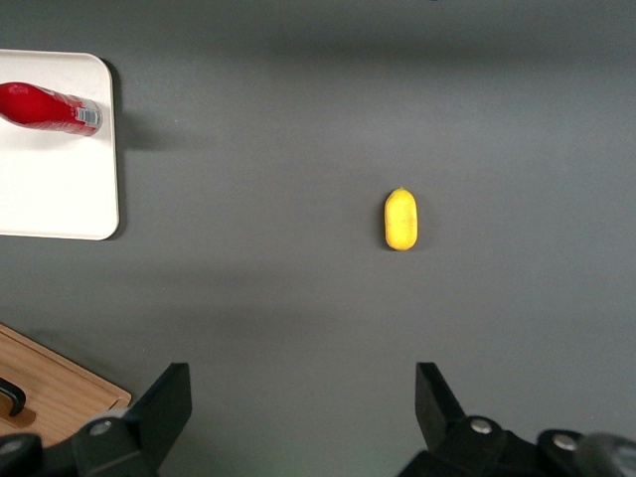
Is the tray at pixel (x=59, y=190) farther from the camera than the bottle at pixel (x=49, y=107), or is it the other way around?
The tray
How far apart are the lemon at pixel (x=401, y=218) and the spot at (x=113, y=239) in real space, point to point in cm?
~43.7 centimeters
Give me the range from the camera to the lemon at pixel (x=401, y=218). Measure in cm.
~52.4 centimeters
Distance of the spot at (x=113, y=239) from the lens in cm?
~58.9 centimeters
